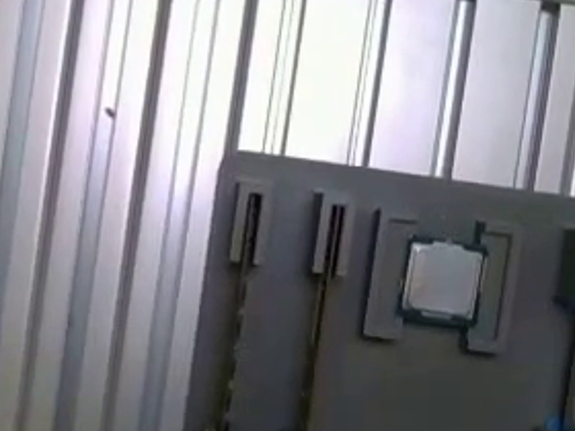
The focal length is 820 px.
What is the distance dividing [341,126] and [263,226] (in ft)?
0.22

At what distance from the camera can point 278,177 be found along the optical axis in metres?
0.37

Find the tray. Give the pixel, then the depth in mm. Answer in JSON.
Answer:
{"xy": [366, 415], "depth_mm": 375}

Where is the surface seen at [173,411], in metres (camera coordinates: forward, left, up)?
(0.371, 0.053, -0.091)

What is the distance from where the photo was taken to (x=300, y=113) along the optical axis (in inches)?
14.92

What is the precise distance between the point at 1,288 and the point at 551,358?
0.26 m

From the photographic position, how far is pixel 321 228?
0.35m

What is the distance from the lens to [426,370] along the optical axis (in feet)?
1.24

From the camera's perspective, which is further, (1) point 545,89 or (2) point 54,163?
(1) point 545,89

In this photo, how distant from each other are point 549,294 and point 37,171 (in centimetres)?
24.1

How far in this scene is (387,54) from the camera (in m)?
0.38

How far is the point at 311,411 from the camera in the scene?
1.197 ft

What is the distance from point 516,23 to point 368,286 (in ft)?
0.46

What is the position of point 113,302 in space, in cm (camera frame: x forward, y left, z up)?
(36.9, 8.0, -4.0)

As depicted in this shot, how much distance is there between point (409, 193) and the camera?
37.6 centimetres

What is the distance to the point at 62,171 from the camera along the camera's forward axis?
367 mm
